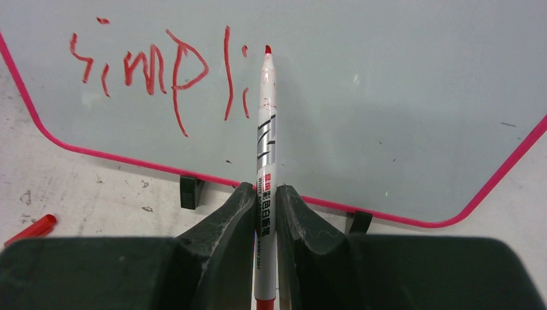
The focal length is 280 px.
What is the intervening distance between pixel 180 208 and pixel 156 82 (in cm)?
11.9

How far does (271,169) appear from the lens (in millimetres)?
134

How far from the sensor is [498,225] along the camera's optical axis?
0.238m

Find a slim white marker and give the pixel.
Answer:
(266, 116)

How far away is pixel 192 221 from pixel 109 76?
0.446 ft

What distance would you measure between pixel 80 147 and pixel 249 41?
169mm

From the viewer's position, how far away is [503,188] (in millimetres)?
246

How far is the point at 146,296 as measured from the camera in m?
0.028

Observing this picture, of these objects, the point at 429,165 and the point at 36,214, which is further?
the point at 36,214

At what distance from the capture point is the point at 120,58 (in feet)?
0.586

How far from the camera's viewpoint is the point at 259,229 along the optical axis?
13.0 centimetres

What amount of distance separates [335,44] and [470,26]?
6.6 cm

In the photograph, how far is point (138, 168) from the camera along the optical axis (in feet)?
0.881

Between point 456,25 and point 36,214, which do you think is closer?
point 456,25

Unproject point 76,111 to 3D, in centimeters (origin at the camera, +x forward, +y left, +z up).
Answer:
(21.0, 14.8, 3.3)

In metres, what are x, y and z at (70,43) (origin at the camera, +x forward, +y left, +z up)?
(0.177, 0.129, 0.071)

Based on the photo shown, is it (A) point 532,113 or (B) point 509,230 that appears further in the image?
(B) point 509,230

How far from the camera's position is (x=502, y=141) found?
0.167m
